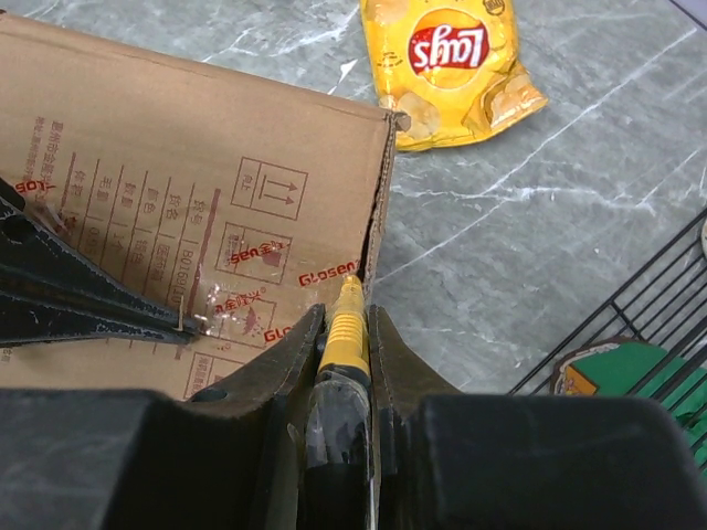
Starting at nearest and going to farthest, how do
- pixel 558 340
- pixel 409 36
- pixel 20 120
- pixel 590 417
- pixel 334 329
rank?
1. pixel 590 417
2. pixel 334 329
3. pixel 20 120
4. pixel 409 36
5. pixel 558 340

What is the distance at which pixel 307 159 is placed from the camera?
7.60 inches

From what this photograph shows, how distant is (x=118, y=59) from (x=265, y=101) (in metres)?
0.064

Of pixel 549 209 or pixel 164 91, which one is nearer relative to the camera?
pixel 164 91

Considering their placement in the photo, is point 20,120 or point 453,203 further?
point 453,203

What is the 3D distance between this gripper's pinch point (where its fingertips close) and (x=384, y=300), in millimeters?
311

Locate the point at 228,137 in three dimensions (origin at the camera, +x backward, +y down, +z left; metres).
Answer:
(-0.190, -0.055, 0.059)

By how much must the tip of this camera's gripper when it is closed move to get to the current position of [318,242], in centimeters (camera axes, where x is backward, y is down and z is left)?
(-4.4, -2.7, 1.4)

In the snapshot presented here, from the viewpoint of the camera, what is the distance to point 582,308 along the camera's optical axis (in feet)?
1.545

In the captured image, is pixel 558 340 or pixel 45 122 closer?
pixel 45 122

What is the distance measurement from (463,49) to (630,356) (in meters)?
0.337

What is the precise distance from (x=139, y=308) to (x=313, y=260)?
0.072 meters

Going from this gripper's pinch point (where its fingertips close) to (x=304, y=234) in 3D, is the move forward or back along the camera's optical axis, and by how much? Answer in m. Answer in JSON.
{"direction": "forward", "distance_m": 0.044}

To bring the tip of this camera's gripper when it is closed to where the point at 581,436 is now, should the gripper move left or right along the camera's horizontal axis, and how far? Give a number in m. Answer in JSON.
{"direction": "right", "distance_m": 0.021}

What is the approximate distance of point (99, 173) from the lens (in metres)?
0.184

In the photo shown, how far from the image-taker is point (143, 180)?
0.186m

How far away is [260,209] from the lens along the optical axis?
19.2cm

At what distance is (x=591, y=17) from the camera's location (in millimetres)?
474

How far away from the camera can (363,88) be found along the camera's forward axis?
45.8 centimetres

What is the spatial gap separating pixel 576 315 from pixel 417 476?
49.4 centimetres

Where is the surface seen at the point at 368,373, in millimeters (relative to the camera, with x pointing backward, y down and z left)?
(-92, 23, -1)

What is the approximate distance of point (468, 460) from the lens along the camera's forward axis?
0.031 metres

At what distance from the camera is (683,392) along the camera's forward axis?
0.340m

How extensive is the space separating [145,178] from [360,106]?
3.91 inches

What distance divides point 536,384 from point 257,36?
0.471m

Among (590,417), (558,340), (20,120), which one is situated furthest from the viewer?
(558,340)

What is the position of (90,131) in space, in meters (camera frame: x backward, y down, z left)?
(-0.184, -0.056, 0.116)
